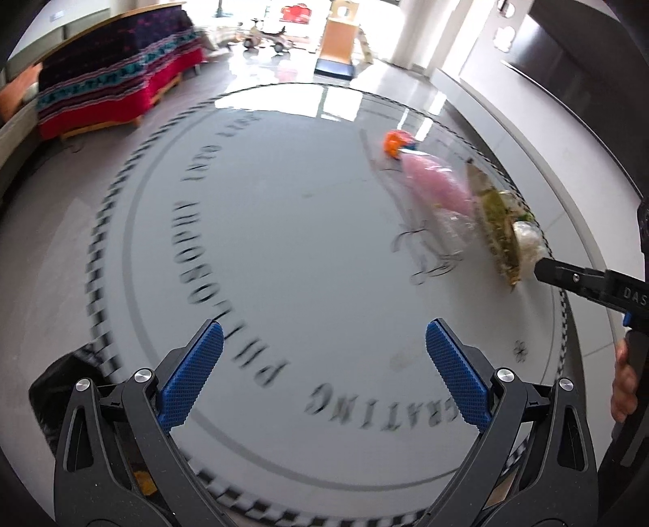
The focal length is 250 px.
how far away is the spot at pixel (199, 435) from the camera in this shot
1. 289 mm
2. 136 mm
2. 136 mm
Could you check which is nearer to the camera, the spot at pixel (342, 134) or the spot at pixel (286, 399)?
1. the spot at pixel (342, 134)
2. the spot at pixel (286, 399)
2. the spot at pixel (286, 399)
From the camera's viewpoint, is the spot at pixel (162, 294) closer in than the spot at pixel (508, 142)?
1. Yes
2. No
1. Yes
